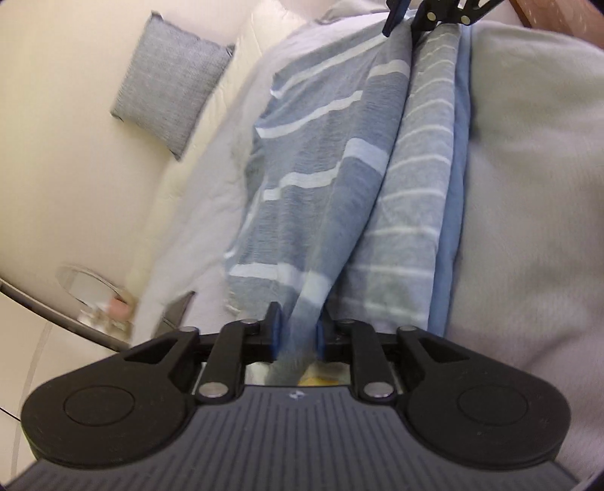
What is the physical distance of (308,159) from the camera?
20.8 centimetres

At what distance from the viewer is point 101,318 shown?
1406mm

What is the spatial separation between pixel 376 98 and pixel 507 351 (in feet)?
0.487

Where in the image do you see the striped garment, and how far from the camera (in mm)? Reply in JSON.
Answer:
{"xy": [320, 158], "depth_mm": 198}

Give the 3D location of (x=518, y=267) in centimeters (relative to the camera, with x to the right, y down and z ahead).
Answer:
(7.9, 0.8, 8.0)

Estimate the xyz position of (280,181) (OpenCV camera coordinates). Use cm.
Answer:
(-1.7, -5.3, 22.6)

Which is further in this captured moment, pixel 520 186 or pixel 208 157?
pixel 208 157

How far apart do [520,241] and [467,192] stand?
0.038 metres

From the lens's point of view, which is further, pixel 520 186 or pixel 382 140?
pixel 382 140

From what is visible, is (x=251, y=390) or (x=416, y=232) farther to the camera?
(x=416, y=232)

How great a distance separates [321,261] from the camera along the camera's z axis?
5.20 inches

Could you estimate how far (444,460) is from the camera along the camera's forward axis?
0.037 meters

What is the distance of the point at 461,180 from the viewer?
0.369 feet

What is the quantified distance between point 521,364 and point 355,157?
0.122 metres

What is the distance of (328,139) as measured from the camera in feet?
0.650

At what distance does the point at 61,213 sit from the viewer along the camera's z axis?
101.4 centimetres

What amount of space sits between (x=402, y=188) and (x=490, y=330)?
0.074m

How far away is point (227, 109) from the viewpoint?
722 millimetres
